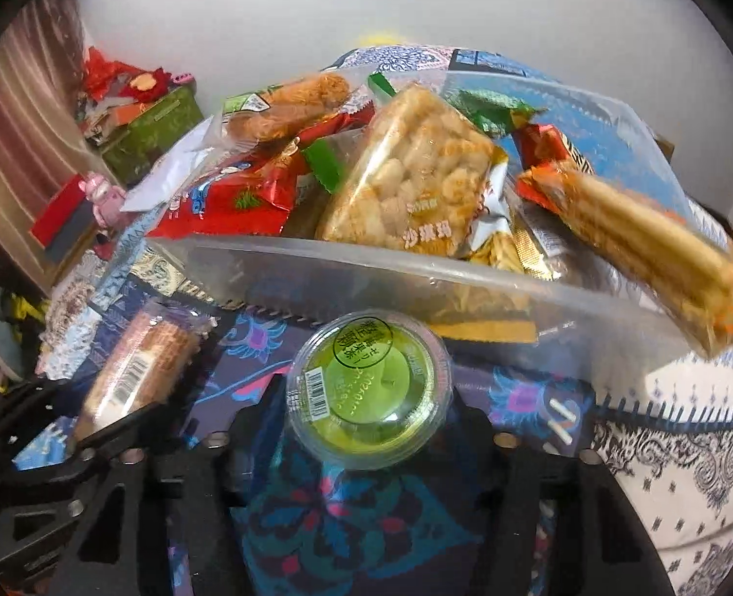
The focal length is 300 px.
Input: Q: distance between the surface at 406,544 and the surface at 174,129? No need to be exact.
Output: 164 cm
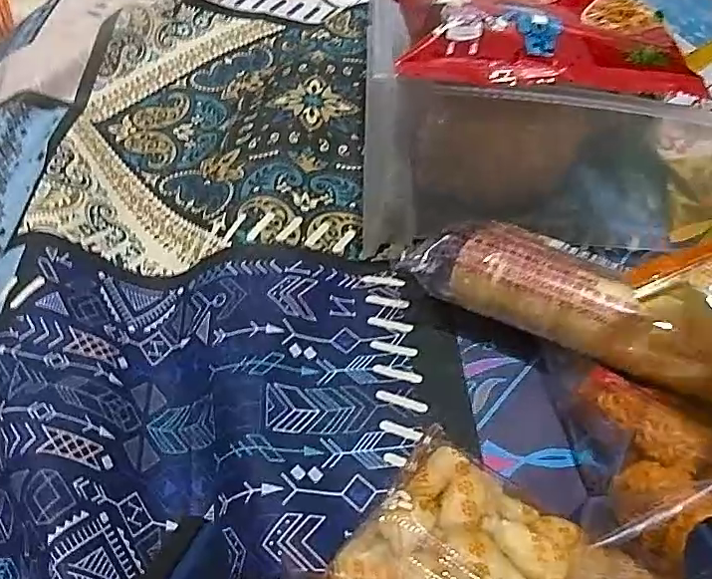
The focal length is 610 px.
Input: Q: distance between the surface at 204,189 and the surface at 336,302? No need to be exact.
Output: 8 cm
